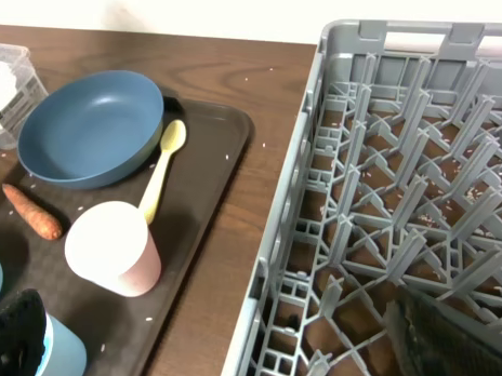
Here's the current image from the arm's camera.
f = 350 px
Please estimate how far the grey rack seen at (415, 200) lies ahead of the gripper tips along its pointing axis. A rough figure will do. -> 21 centimetres
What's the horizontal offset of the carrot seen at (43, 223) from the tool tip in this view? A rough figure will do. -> left by 20 centimetres
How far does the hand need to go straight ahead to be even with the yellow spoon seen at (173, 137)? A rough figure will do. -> 39 centimetres
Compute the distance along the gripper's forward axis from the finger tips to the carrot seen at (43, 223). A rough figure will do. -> 28 centimetres
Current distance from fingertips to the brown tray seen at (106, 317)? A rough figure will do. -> 30 centimetres
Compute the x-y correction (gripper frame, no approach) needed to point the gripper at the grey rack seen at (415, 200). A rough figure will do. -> right by 18 centimetres, down by 7 centimetres
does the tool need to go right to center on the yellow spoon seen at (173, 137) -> no
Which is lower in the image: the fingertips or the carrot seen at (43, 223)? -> the fingertips
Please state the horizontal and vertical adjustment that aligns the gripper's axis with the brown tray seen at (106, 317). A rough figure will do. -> left by 11 centimetres, down by 20 centimetres
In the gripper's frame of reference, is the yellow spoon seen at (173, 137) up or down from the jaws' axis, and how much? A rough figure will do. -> down by 6 centimetres
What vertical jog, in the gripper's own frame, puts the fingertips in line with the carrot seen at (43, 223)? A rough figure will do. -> down by 13 centimetres
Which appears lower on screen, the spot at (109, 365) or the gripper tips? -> the spot at (109, 365)
